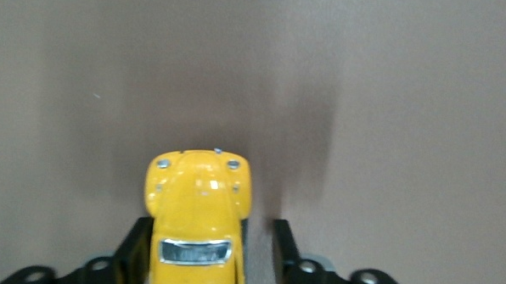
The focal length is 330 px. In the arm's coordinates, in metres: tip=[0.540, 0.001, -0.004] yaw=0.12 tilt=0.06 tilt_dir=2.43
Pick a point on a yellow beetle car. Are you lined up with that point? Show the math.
Yellow beetle car: at (195, 226)
Going straight down, the gripper lands at: (214, 235)
Gap right in the picture ≈ -0.002 m
Gap up in the picture ≈ 0.021 m
Picture right, in the arm's axes = (cos(yaw), sin(yaw)) = (cos(0.12), sin(0.12)) = (0.993, 0.120)
Picture up, in the arm's axes = (-sin(yaw), cos(yaw)) = (-0.120, 0.993)
Move = gap right * picture right + gap up * picture up = -0.002 * (0.993, 0.120) + 0.021 * (-0.120, 0.993) = (-0.005, 0.021) m
New position = tip + move = (0.540, 0.001) + (-0.005, 0.021) = (0.535, 0.022) m
Length of the move = sqrt((-0.005)^2 + 0.021^2) = 0.022 m
Lined up (within 0.02 m)? 0.022 >= 0.02, so no
